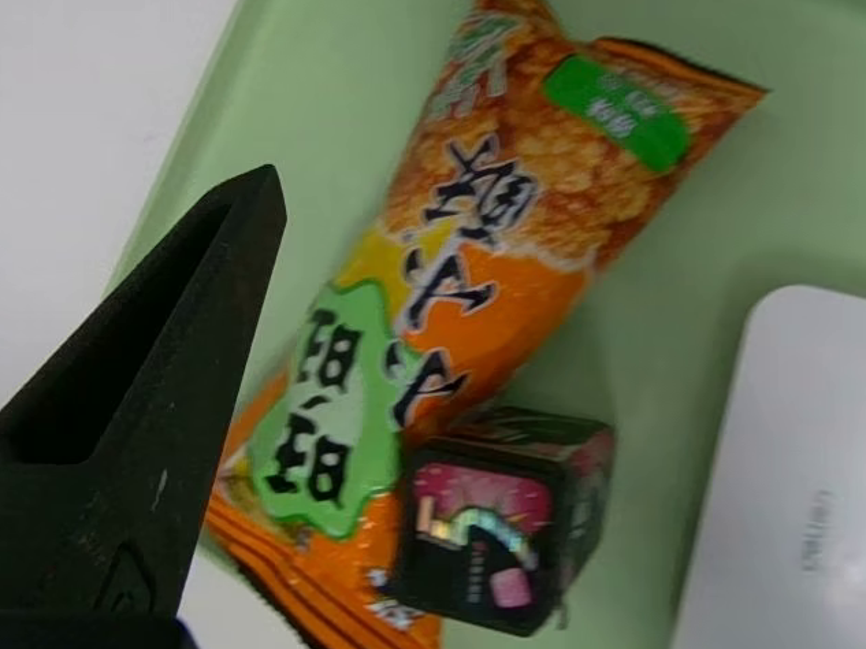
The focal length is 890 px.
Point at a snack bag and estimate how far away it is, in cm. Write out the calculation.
Location: (565, 132)
Opposite edges: (290, 619), (621, 39)
Apparent span = sqrt((621 - 290)^2 + (619 - 39)^2) = 668 px
Actual span: about 20.2 cm
Depth = focal length * actual span / apparent span = 890 * 20.2 / 668 = 26.9 cm
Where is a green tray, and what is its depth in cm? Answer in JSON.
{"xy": [820, 200], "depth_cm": 27.8}
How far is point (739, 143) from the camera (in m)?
0.285
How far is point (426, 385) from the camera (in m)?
0.235
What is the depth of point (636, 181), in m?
0.251
